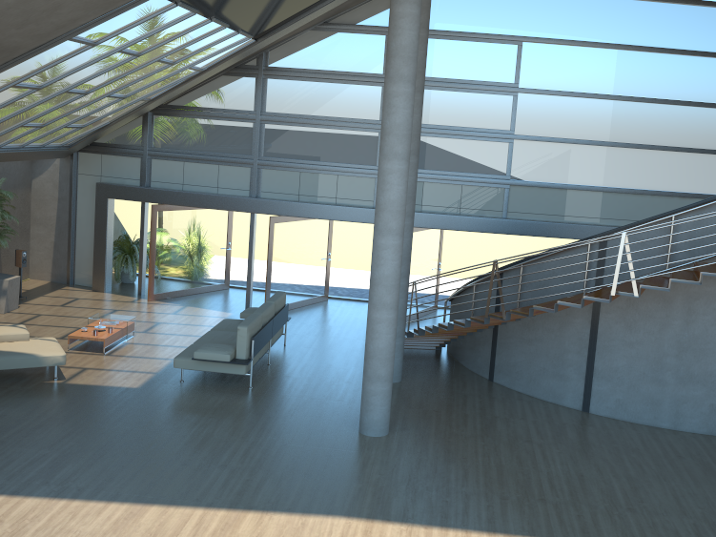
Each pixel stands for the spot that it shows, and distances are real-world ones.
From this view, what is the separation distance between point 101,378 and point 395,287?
15.5 ft

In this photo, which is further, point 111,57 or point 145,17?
point 111,57

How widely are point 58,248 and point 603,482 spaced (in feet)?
42.9

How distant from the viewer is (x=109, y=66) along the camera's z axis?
12.5 metres

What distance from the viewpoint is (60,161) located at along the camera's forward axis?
1816 cm

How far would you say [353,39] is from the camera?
16.2 metres

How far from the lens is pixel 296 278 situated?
17500 mm

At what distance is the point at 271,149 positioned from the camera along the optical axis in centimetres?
1678

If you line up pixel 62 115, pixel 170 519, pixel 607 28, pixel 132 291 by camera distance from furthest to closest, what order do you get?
pixel 132 291, pixel 607 28, pixel 62 115, pixel 170 519

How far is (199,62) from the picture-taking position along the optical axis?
1475cm

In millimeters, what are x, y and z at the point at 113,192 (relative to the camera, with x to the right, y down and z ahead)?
(-5007, -1572, 17512)

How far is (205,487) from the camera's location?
8950mm

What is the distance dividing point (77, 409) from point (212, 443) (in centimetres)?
203

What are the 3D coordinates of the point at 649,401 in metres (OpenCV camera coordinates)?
(4.05, 1.84, 11.70)

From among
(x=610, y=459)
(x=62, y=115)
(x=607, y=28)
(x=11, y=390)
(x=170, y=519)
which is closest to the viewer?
(x=170, y=519)

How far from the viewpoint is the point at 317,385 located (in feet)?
41.3

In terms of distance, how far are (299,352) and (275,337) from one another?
556 mm

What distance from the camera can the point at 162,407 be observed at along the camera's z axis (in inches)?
443

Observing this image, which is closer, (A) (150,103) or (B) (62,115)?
(B) (62,115)

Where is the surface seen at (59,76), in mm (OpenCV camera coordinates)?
(-4196, -2699, 11953)

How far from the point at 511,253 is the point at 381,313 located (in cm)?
1856

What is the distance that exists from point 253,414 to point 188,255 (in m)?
7.50
